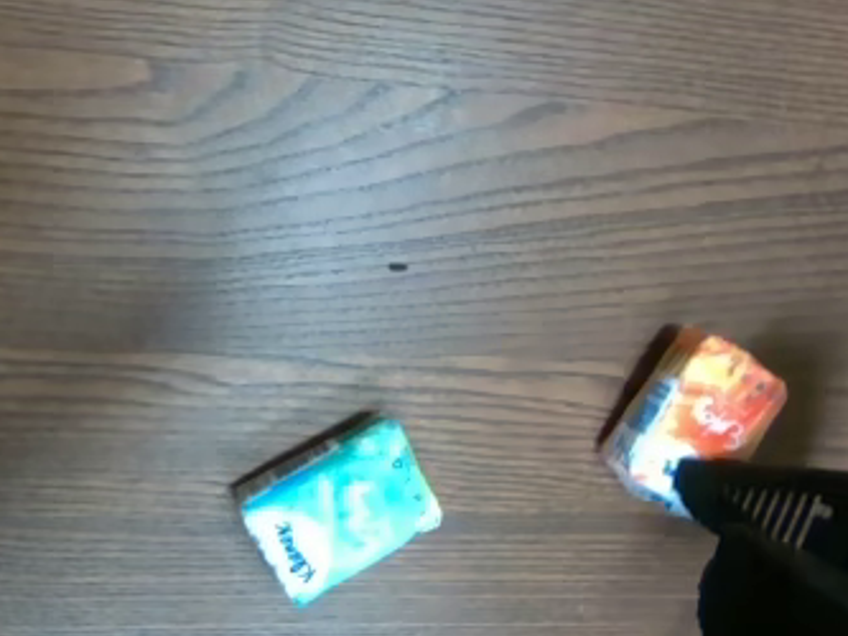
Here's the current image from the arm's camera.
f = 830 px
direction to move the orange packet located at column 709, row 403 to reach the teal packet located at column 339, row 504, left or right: left
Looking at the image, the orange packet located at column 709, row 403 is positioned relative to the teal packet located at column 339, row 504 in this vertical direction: up.
